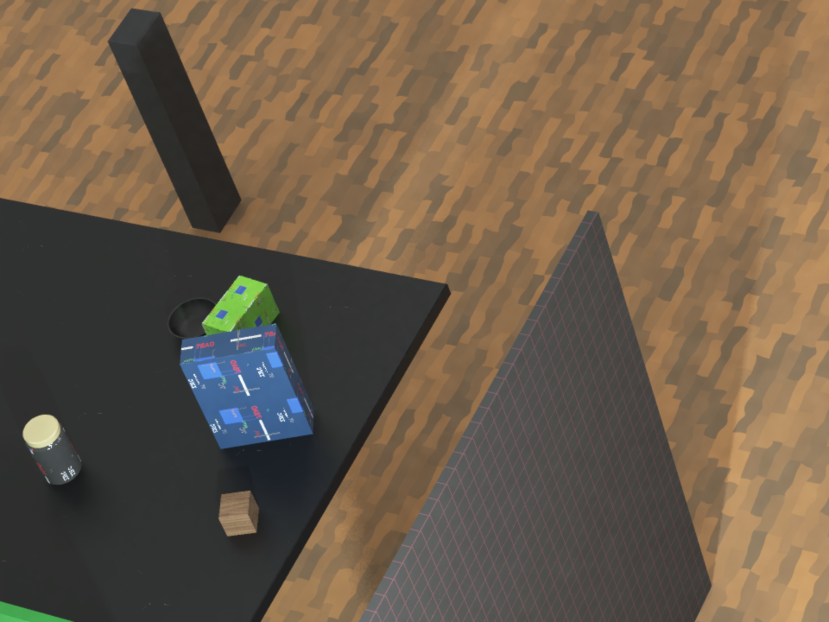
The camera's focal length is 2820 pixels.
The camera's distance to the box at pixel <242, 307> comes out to 5.0 metres.
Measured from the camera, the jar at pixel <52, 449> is 4.8 metres away.
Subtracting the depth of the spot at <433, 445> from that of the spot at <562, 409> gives -1.1 metres.
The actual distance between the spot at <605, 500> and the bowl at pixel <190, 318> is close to 0.8 metres.
